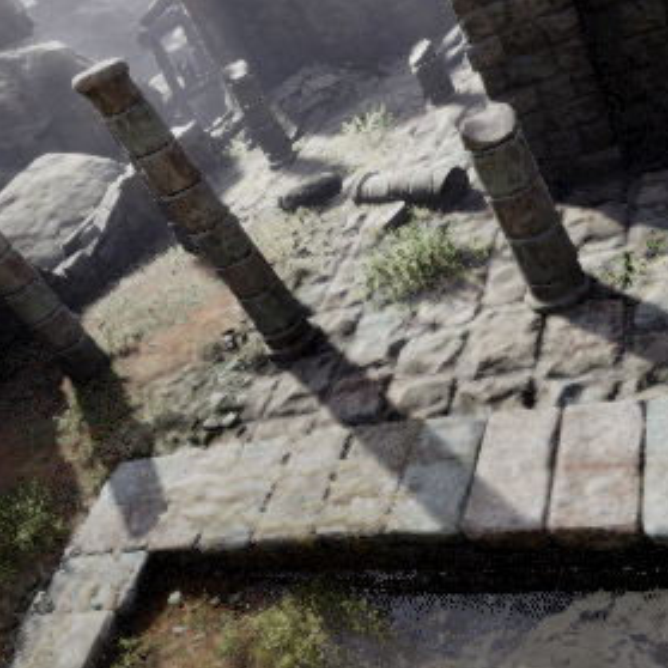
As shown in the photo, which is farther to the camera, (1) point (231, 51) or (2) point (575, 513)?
(1) point (231, 51)

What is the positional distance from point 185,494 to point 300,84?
44.8ft

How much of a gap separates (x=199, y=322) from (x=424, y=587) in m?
6.40

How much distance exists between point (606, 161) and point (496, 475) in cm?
520

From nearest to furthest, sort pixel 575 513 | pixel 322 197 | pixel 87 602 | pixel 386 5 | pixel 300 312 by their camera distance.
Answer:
1. pixel 575 513
2. pixel 87 602
3. pixel 300 312
4. pixel 322 197
5. pixel 386 5

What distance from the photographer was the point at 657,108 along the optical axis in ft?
29.9

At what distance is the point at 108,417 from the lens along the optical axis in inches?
398

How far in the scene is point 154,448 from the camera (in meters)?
9.26

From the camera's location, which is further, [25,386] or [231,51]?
[231,51]

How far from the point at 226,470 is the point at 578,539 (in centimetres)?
373

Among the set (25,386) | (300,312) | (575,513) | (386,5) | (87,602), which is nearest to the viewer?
(575,513)

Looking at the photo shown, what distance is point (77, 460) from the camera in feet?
31.2

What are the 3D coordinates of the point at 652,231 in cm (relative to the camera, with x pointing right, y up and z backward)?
(338, 110, -789)

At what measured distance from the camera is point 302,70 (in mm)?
19637

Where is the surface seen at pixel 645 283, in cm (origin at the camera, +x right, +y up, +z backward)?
(315, 51, -751)

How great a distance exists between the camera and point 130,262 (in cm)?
1603

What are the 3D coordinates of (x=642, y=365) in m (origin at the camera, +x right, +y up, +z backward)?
(2.76, -0.27, -6.65)

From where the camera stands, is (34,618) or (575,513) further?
(34,618)

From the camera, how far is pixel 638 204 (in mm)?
8684

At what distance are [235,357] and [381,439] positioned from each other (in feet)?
11.6

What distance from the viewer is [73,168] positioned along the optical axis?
19.3m

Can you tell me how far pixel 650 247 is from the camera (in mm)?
7929

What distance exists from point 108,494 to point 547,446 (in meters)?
4.98
